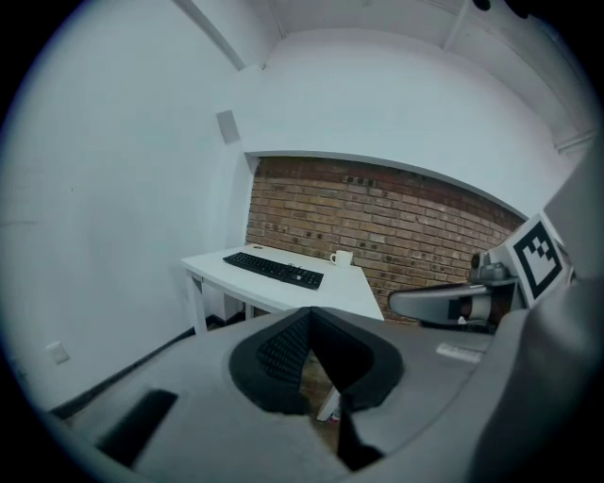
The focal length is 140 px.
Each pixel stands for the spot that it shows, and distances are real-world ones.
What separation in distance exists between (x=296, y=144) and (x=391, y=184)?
653 mm

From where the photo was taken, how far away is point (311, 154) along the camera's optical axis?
828 millimetres

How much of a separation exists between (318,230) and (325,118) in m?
0.72

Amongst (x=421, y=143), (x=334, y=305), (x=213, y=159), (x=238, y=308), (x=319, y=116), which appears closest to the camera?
(x=334, y=305)

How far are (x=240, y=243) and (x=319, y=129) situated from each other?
0.97 meters

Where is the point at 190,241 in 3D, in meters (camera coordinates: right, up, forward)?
(-0.719, -0.013, 0.756)

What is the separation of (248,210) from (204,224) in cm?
35.2

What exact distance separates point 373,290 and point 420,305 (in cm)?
92.1

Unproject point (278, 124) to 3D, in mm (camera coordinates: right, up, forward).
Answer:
(-174, 776, 793)

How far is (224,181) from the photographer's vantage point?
876mm

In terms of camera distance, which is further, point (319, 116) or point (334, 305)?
point (319, 116)

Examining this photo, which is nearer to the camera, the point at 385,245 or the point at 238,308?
the point at 385,245

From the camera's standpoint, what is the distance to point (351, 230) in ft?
2.95

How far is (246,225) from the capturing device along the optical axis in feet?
3.56

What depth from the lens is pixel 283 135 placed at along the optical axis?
2.616 feet

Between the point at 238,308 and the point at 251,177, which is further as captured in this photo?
the point at 238,308

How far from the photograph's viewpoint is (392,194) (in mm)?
818

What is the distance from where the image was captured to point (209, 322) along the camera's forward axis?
1.00 meters

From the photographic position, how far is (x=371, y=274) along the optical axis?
34.95 inches

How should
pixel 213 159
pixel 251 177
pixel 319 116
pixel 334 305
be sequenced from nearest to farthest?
1. pixel 334 305
2. pixel 319 116
3. pixel 213 159
4. pixel 251 177

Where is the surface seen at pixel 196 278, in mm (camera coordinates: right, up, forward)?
(-464, -167, 518)

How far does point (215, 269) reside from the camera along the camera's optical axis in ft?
1.66

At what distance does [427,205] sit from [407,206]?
6.17 inches
